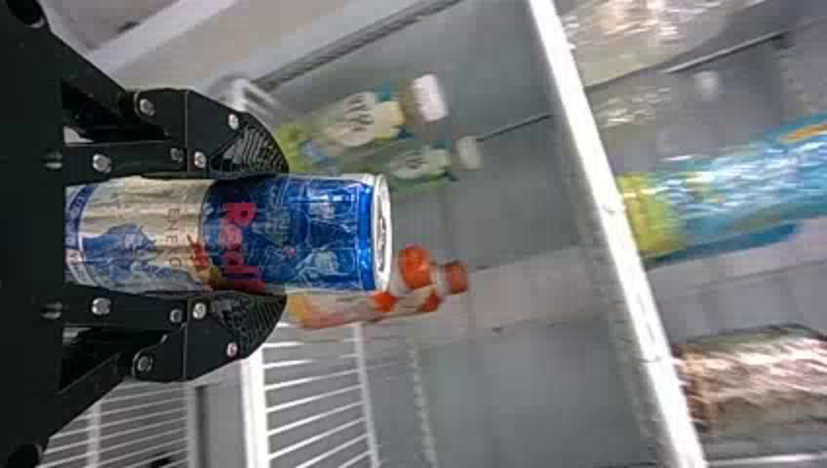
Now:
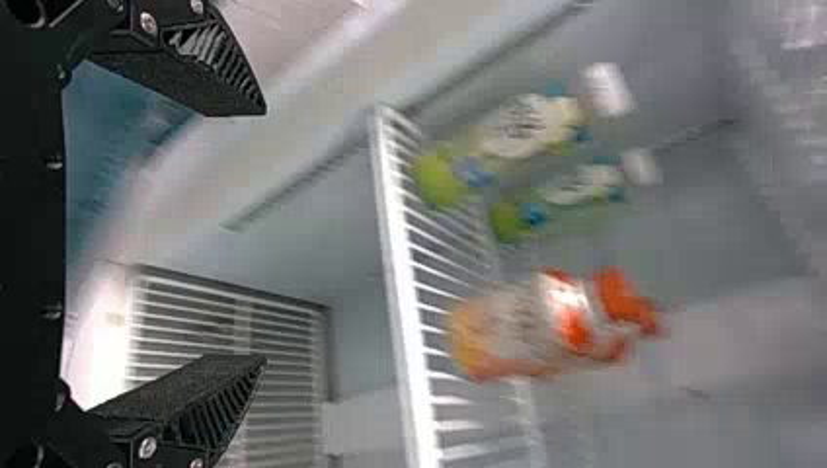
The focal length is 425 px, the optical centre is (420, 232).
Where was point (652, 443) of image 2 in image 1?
[463, 368]
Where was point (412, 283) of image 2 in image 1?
hidden
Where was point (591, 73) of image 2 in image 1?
[417, 84]
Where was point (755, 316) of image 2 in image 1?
[543, 274]
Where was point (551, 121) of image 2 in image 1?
[380, 120]
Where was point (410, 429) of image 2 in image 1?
[244, 370]
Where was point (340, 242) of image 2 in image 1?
hidden
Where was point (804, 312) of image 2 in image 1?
[573, 273]
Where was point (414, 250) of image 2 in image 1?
hidden
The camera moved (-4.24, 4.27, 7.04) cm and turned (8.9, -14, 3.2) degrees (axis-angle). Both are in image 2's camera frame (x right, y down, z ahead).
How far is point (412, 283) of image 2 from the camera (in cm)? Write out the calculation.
Match in image 1: hidden, so can't triangulate
Estimated depth ≈ 31.1 cm
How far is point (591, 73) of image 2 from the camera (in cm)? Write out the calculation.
Match in image 1: (417, 84)
Lens distortion: small
With the camera's turn undone = (417, 84) rotated by (-8.9, 14, -3.2) degrees = (514, 150)
Shift in x = 514 - 591 = -77 px
Pixels from centre = 514 - 420 = 94 px
Depth = (focal length · move right - pixels from centre · move ahead) / shift = (425 · (-4.24) - 94 · 7.04) / (-77) = (-1802 - 661.76) / (-77) = -2463.76 / (-77) = 32.0 cm
